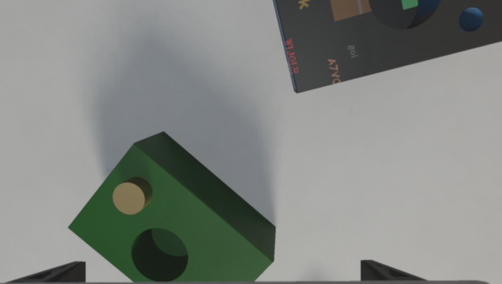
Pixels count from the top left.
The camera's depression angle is 79 degrees.
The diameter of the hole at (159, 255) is 3 cm.
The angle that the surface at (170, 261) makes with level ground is 90 degrees.
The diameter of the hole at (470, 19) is 1 cm.
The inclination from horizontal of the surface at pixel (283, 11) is 0 degrees.
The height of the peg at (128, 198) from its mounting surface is 1 cm.
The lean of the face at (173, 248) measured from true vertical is 90 degrees.
